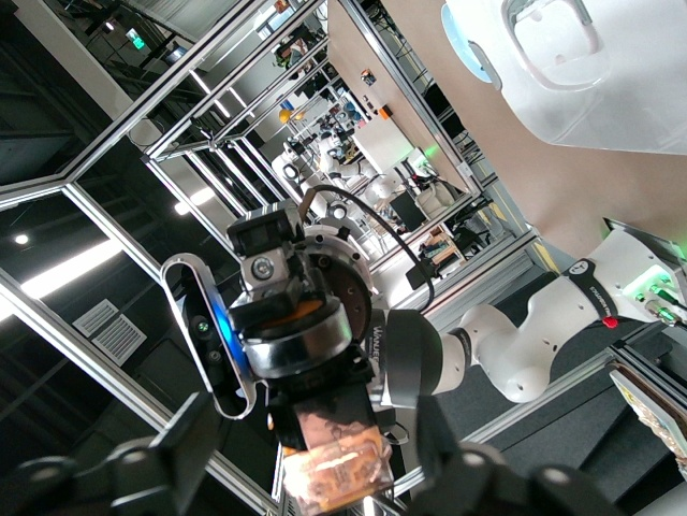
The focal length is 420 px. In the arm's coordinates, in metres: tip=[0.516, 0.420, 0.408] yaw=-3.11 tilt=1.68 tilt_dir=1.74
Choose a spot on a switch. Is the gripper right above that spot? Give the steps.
Switch: at (335, 457)
Where the gripper would land: right of the picture
Error right in the picture ≈ 0.067 m, after correcting for the viewing angle (in raw pixels, the point is left of the landing spot)
Error up in the picture ≈ -0.066 m
Picture right, in the arm's axes = (cos(yaw), sin(yaw)) = (cos(-3.11), sin(-3.11)) = (-1.000, -0.032)
Picture up, in the arm's axes = (-sin(yaw), cos(yaw)) = (0.032, -1.000)
Move = error right · picture right + error up · picture up = 0.067 · (-1.000, -0.032) + (-0.066) · (0.032, -1.000) = (-0.069, 0.064) m
Goal = tip + move = (0.516, 0.420) + (-0.069, 0.064) = (0.447, 0.484) m
Length of the move = √((-0.069)² + 0.064²) = 0.094 m
Lined up (within 0.02 m)? 0.094 ≥ 0.02, so no
